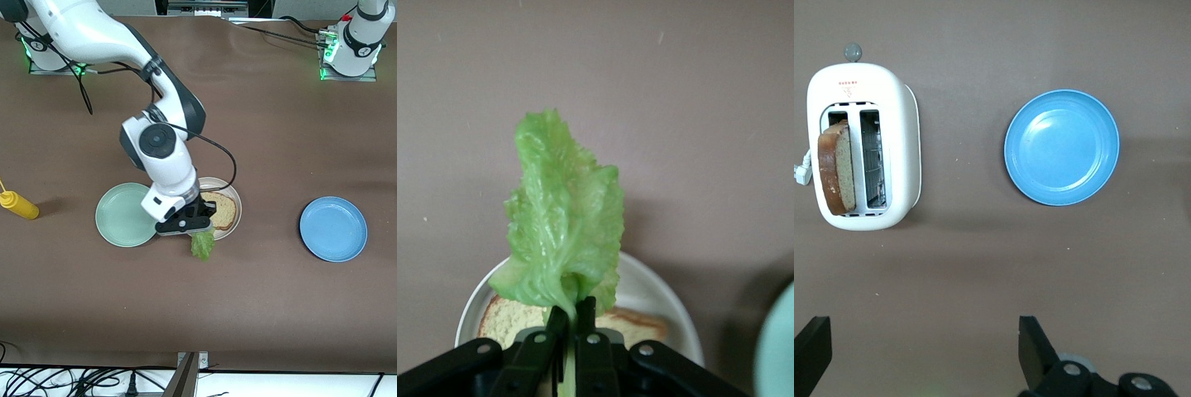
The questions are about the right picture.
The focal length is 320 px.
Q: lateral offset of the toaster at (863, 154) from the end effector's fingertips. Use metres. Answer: Left: 0.101 metres
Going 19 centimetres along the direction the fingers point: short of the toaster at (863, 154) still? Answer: Yes
